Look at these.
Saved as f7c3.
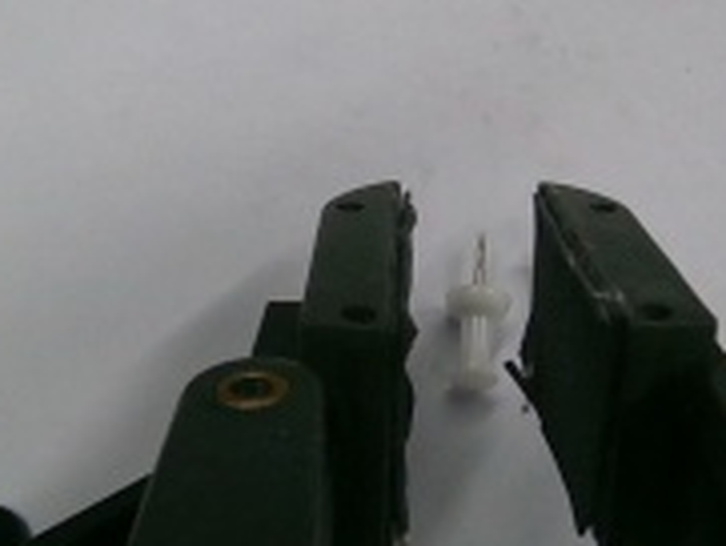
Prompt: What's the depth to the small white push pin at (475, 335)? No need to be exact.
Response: ~12 cm.

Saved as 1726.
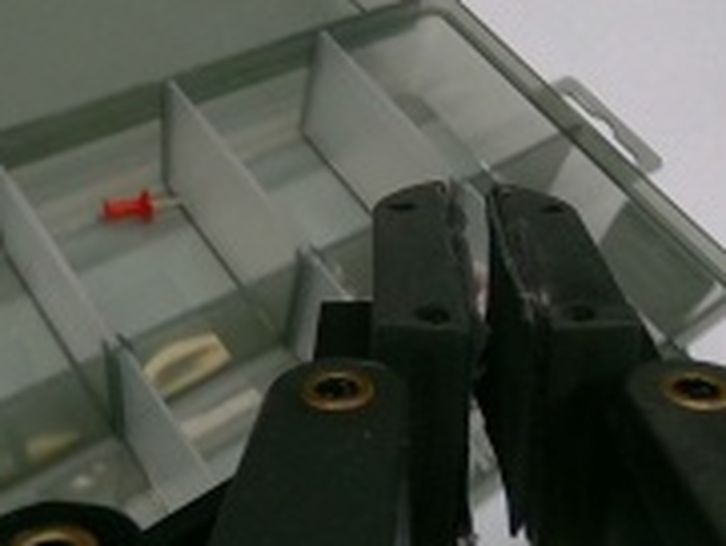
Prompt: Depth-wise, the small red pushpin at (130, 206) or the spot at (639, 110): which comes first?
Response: The small red pushpin at (130, 206).

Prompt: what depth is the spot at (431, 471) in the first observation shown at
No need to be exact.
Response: ~11 cm.

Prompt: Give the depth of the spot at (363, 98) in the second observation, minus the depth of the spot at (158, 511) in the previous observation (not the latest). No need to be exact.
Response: 18 cm.

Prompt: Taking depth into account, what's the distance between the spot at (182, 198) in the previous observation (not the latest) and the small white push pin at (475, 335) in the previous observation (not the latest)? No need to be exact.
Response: ~4 cm.

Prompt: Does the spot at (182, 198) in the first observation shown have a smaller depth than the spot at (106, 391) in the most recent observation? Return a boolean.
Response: True

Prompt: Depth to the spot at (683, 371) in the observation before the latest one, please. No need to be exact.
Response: ~7 cm.

